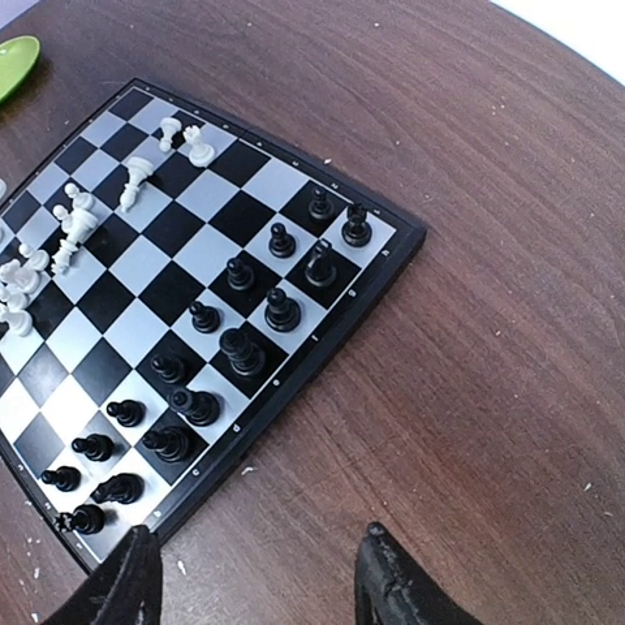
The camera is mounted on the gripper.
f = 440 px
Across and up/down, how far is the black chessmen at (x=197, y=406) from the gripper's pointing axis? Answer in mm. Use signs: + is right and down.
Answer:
[-27, 43]
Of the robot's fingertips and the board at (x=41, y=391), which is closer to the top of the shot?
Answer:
the board at (x=41, y=391)
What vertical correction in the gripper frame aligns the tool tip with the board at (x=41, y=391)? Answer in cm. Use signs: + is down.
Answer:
6.2
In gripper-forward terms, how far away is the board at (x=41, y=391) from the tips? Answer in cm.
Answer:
15.0
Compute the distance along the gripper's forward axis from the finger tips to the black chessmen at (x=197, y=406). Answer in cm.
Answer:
11.4
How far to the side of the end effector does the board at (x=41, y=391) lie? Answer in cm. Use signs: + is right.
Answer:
-13.3
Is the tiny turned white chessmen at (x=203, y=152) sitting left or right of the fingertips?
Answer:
left
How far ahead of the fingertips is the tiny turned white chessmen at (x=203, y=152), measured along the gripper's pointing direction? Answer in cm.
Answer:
24.2
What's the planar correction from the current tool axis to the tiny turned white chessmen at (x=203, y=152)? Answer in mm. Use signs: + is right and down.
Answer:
[-33, -69]
